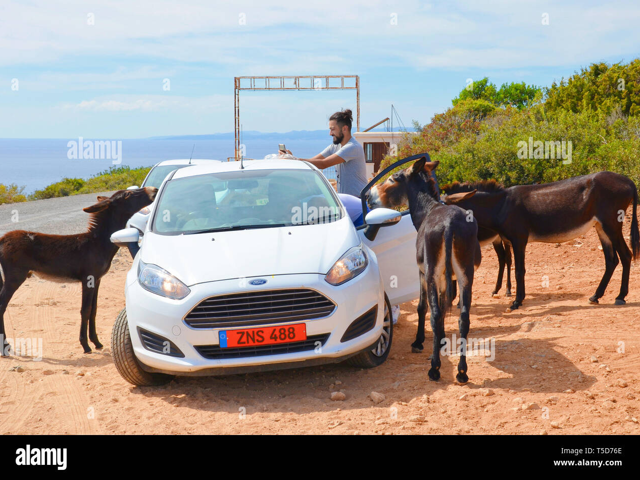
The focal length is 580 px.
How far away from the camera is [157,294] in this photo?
463 centimetres

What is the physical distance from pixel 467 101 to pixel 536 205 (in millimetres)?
36862

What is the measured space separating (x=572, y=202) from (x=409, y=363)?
3.61 m

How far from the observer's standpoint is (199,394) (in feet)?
16.0

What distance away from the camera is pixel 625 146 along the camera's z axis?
13.9 m

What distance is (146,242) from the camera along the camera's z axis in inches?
207

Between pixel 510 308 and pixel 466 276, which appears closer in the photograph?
pixel 466 276

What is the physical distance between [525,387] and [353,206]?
3012 mm

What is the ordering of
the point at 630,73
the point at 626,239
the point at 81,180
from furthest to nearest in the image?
the point at 81,180 → the point at 630,73 → the point at 626,239

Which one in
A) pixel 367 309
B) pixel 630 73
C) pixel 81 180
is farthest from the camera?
pixel 81 180

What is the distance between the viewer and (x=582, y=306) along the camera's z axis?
23.7 ft

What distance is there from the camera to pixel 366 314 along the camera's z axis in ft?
15.9

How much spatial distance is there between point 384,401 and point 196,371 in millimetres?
1477

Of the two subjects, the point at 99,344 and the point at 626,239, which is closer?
the point at 99,344

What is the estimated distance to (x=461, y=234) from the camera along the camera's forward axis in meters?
5.14

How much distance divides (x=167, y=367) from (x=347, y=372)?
64.4 inches

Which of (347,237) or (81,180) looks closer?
(347,237)

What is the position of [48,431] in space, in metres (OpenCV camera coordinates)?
(-2.02, 1.43, 4.34)

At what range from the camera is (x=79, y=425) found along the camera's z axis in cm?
439

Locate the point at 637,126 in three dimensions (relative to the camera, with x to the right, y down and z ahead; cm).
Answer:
(880, -314, 1619)

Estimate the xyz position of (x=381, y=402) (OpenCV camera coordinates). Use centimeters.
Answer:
(48, 127, 455)

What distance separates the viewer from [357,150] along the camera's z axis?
769 cm

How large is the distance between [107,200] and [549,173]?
1014 cm
